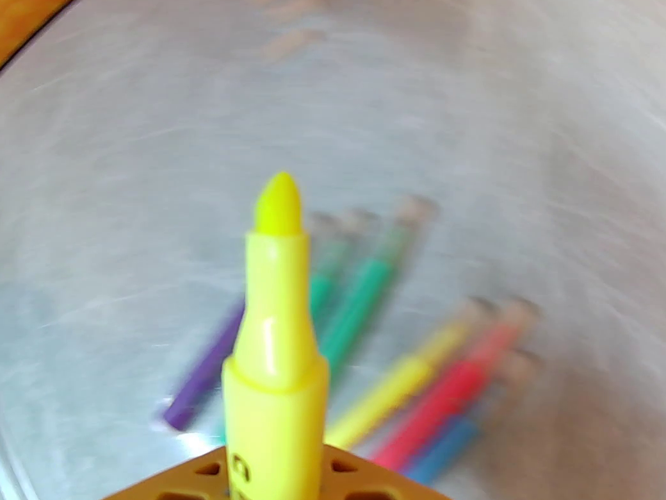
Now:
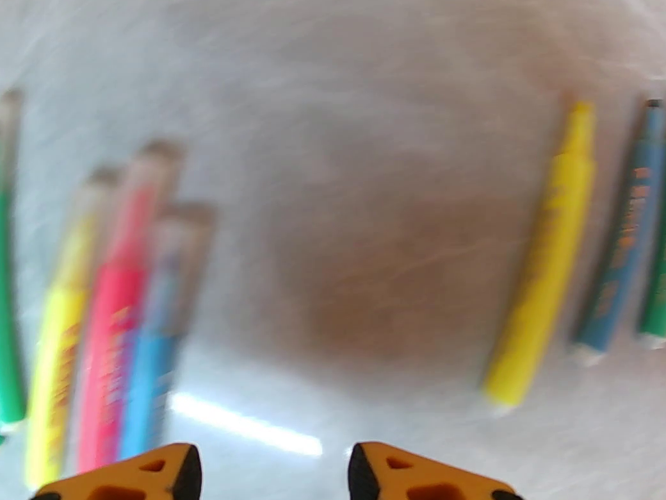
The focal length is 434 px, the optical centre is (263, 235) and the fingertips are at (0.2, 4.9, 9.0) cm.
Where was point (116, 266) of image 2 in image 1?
[473, 365]
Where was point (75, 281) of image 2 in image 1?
[434, 361]
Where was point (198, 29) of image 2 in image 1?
[567, 235]
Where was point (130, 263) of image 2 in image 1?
[484, 368]
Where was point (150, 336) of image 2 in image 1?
[466, 424]
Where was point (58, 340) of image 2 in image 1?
[389, 398]
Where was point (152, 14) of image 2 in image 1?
[539, 207]
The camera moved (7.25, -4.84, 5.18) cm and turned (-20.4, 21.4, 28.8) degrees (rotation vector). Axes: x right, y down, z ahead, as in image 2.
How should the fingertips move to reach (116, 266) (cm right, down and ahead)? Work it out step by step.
Match in image 1: (473, 365)
Lens distortion: too large to triangulate
Depth ≈ 13.6 cm
Right of the camera ≈ -4.8 cm
Down from the camera ≈ 1.0 cm
From the fingertips = (right, down, depth) − fingertips = (-4.8, 1.0, 13.6) − (0.2, 4.9, 9.0) = (-5.0, -3.9, 4.6) cm
Would closing now pinch that exact spot? no
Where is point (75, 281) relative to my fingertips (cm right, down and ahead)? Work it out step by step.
Match in image 1: (434, 361)
Lens distortion: too large to triangulate
Depth ≈ 13.7 cm
Right of the camera ≈ -6.4 cm
Down from the camera ≈ 1.6 cm
From the fingertips = (right, down, depth) − fingertips = (-6.4, 1.6, 13.7) − (0.2, 4.9, 9.0) = (-6.6, -3.3, 4.7) cm
Would closing now pinch that exact spot? no
